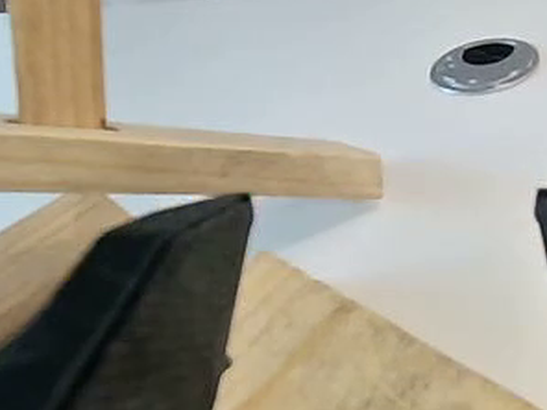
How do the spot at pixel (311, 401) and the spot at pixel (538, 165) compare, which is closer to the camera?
the spot at pixel (311, 401)
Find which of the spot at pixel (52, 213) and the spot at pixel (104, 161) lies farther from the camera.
the spot at pixel (52, 213)
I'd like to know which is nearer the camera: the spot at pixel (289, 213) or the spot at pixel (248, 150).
the spot at pixel (248, 150)
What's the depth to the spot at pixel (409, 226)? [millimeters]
approx. 208 mm
